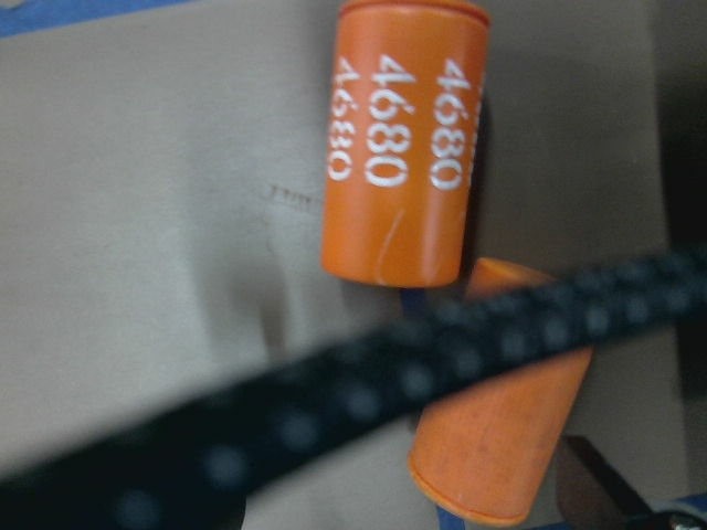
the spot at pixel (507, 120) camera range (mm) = 184
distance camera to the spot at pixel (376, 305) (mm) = 196
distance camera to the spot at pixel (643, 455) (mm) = 205
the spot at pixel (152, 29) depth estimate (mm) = 175
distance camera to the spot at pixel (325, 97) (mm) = 182
